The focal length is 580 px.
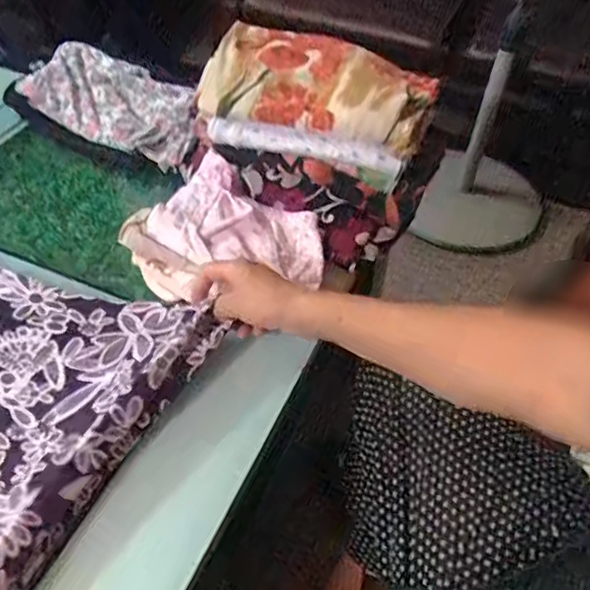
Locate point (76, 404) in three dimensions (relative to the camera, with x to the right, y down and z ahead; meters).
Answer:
(-0.196, 0.098, 0.517)

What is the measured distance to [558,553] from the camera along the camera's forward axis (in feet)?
1.505

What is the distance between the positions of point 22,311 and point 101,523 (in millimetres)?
234

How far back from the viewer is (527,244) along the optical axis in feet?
4.389

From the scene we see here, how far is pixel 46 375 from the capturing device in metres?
0.545

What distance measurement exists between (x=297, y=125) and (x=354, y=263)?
0.545ft

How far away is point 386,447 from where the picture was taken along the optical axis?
0.578 m

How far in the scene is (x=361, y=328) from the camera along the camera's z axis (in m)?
0.459

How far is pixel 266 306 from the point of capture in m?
0.501

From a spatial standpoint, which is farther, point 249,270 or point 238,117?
point 238,117

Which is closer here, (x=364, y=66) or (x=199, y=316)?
(x=199, y=316)

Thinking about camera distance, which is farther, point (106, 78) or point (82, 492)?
point (106, 78)

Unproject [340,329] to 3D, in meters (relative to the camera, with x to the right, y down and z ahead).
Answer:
(0.037, 0.028, 0.473)

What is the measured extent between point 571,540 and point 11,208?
73.4 cm

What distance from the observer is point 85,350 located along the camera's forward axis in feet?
1.830

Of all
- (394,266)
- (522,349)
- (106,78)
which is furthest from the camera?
(394,266)

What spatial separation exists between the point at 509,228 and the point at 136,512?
1.029 m

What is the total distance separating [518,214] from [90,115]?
96.0cm

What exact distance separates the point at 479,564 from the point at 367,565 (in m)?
0.132

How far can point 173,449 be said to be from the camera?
2.058ft

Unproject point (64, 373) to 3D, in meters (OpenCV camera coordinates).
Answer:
(-0.218, 0.074, 0.543)

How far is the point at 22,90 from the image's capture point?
0.838 metres

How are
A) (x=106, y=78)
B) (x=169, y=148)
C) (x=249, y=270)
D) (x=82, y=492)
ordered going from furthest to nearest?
(x=106, y=78), (x=169, y=148), (x=249, y=270), (x=82, y=492)
